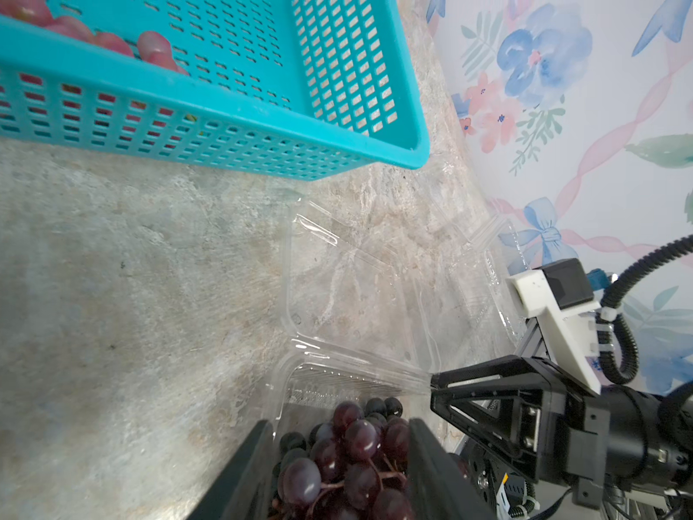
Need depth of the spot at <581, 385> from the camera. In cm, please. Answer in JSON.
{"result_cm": 17.1}
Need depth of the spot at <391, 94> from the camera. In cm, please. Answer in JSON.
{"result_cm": 23.9}
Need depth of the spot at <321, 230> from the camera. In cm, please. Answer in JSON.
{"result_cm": 27.5}
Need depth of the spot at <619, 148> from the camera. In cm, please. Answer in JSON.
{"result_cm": 49.0}
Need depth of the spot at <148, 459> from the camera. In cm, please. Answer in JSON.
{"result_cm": 15.4}
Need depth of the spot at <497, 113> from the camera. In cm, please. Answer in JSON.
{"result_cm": 59.7}
